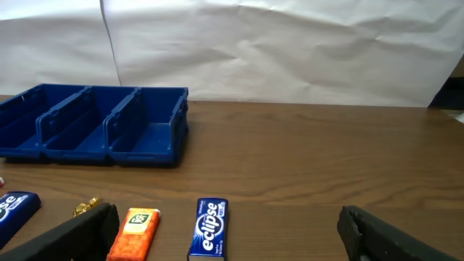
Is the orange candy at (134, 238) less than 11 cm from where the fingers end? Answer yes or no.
No
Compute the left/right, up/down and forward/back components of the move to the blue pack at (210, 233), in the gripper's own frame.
2.3 cm left / 13.7 cm down / 9.6 cm forward
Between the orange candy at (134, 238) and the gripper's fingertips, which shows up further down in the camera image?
The orange candy at (134, 238)
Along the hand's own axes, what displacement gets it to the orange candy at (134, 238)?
10.5 cm left / 14.5 cm down / 9.3 cm forward
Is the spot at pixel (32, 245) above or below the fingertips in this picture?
Below
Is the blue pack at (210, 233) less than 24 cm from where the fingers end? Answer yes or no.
Yes
